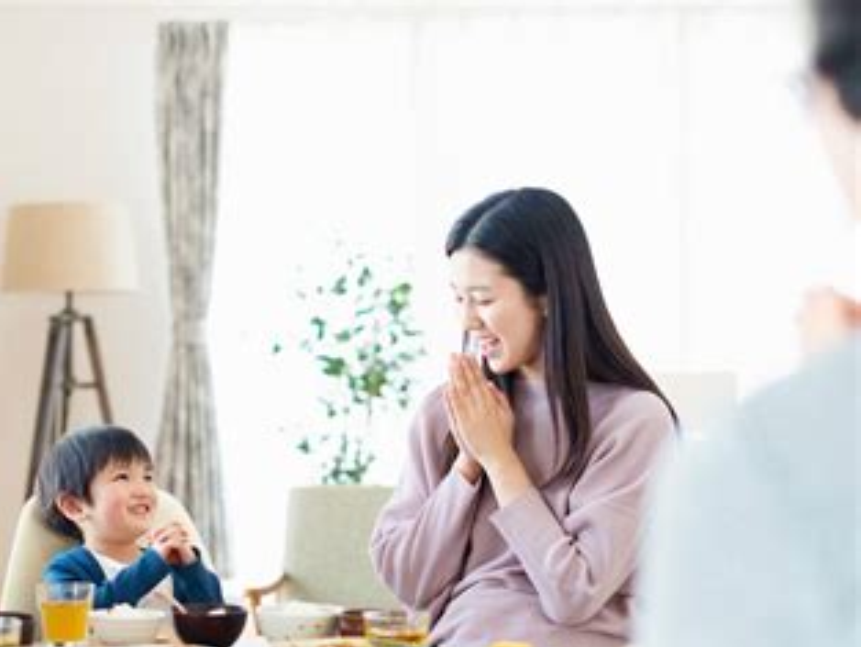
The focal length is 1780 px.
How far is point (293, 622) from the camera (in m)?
2.418
